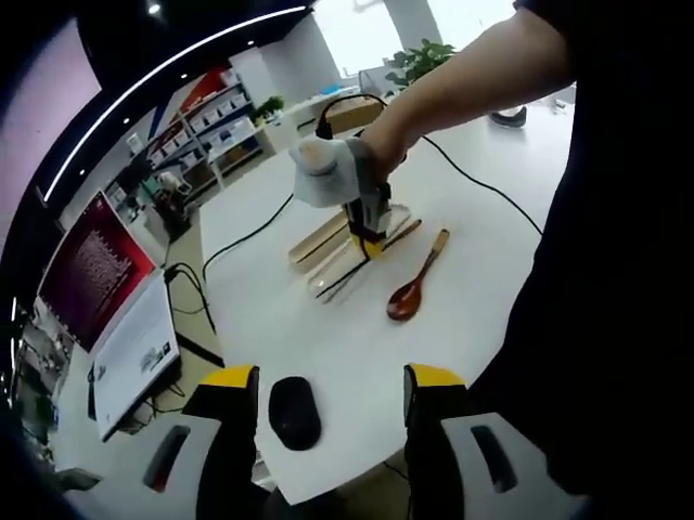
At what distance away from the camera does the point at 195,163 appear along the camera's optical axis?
386.3 cm

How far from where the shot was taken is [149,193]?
9.561ft

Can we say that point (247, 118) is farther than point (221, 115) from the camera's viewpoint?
No

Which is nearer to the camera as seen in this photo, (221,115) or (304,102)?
(304,102)

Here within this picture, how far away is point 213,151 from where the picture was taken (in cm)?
279.9

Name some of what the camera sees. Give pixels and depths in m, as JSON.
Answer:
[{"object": "case", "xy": [335, 244], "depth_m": 0.425}, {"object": "black mouse", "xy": [295, 413], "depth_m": 0.224}]

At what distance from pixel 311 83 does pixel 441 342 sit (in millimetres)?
4967

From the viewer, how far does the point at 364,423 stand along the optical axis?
21.6cm

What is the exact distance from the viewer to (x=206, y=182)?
4.006m

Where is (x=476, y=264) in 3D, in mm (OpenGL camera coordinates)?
(203, -5, -300)

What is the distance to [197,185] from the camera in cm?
401.5

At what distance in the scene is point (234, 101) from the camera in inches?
137.41

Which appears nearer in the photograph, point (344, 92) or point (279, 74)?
point (344, 92)

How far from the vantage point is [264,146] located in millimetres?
3054

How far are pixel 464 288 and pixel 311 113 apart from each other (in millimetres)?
4642

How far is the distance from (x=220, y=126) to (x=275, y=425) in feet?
17.142

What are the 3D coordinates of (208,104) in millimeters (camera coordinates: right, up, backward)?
(-2715, 3228, -3295)

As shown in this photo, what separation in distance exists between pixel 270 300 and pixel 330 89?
12.813ft
